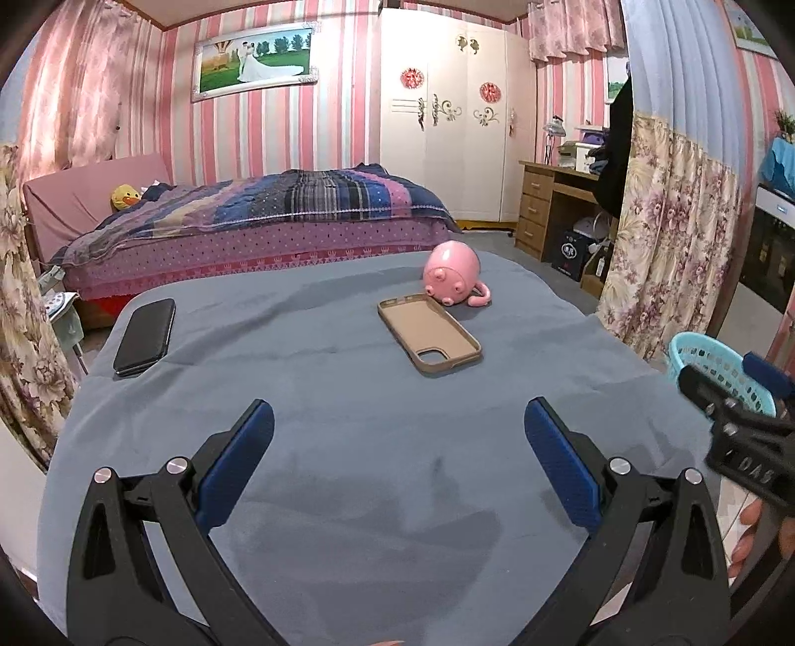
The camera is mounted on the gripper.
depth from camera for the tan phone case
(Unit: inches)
It's roughly 14.7 in from the lens.
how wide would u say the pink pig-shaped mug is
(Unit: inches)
Just about 3.2 in.
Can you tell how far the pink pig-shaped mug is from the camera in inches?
Its depth is about 15.3 in.
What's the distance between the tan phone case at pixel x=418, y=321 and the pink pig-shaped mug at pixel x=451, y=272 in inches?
My estimate is 3.1 in.
